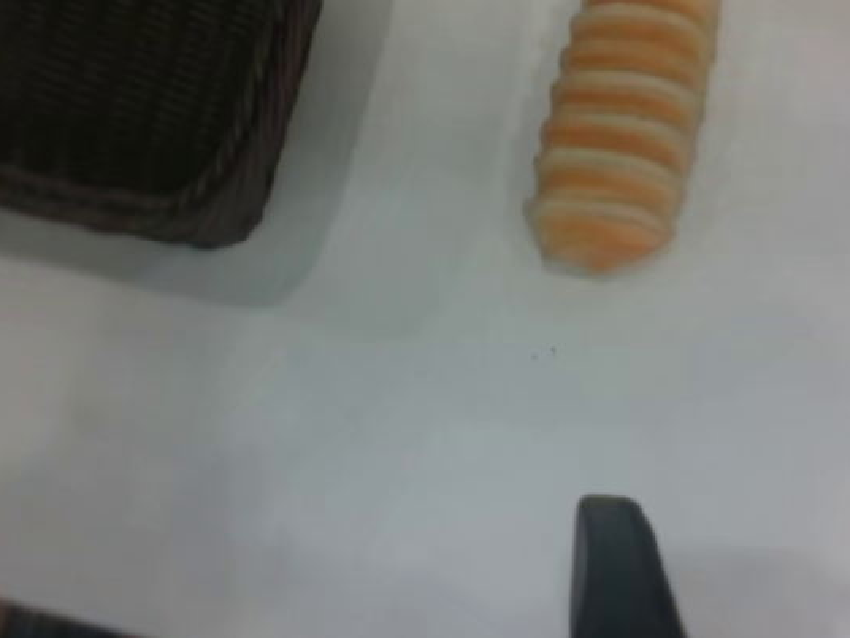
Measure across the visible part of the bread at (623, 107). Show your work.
Real size ≈ 6.2 cm
Edge pixels: (551, 93), (697, 123)
Size in the image = √((697 - 551)² + (123 - 93)²) = 149 px
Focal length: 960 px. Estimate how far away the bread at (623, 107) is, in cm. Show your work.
Depth = focal length × real size / size in the image = 960 × 6.2 / 149 = 39.9 cm
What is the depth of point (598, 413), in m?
0.41
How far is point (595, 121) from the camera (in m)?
0.40
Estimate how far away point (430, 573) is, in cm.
40.1
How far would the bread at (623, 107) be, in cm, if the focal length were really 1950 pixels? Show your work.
Depth = focal length × real size / size in the image = 1950 × 6.2 / 149 = 81.1 cm
